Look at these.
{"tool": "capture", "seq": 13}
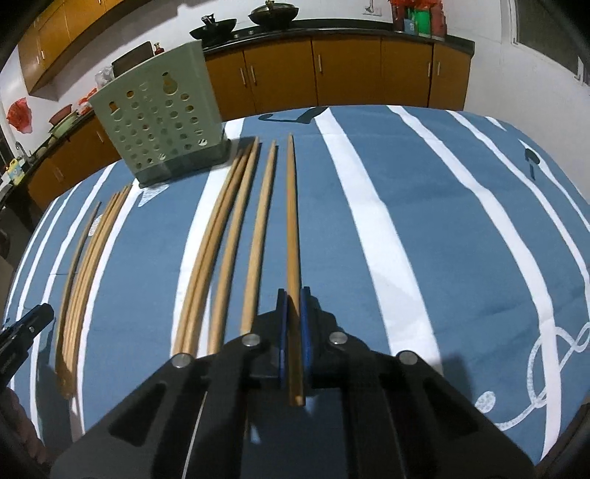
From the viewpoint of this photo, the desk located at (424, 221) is 6.1 inches away.
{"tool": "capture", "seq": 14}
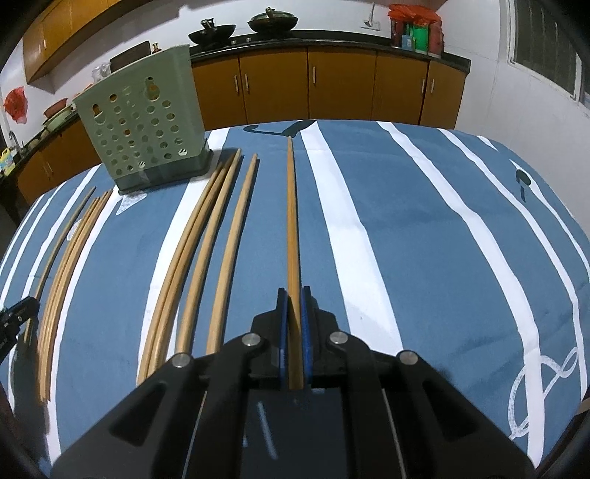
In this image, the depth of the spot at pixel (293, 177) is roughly 8.2 inches.
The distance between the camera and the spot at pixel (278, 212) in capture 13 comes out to 7.0 inches.
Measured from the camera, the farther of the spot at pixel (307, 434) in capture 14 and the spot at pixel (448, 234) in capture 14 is the spot at pixel (448, 234) in capture 14.
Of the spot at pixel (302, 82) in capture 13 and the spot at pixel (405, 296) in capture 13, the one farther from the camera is the spot at pixel (302, 82) in capture 13.
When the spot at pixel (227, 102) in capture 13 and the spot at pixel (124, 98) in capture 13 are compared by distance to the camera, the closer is the spot at pixel (124, 98) in capture 13.
